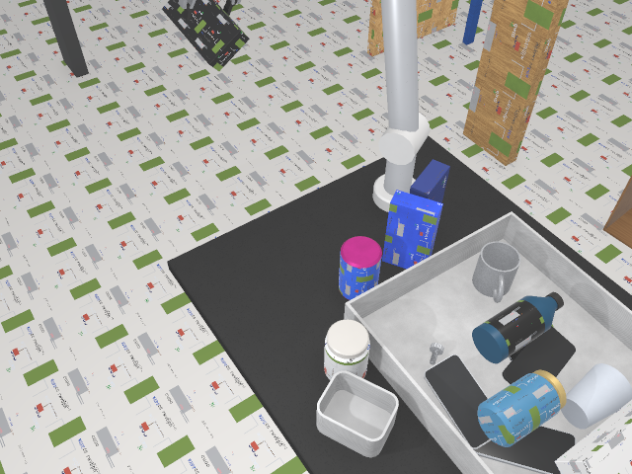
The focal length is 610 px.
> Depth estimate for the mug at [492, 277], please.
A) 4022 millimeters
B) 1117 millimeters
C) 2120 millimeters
B)
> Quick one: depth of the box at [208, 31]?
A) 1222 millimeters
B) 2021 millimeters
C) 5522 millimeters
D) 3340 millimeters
A)
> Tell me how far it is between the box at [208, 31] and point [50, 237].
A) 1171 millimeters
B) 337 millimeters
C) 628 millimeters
A)
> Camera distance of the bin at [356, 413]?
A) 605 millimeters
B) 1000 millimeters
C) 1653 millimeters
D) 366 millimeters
B)
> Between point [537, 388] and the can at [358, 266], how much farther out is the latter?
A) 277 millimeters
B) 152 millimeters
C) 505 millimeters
B)
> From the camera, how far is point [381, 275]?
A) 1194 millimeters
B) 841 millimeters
A)
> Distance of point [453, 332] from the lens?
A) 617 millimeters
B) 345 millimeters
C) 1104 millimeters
C)
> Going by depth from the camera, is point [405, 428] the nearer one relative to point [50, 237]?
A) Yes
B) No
A)
